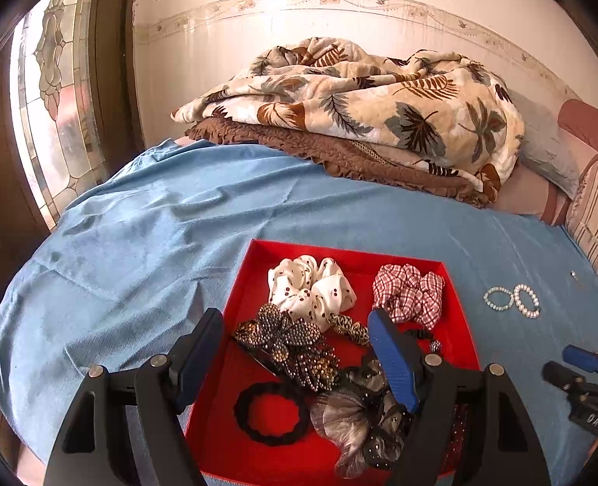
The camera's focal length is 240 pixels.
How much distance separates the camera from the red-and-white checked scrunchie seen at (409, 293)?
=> 0.219 meters
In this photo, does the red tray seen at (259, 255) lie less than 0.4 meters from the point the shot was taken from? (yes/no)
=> Yes
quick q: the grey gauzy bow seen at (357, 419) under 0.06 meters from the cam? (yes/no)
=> No
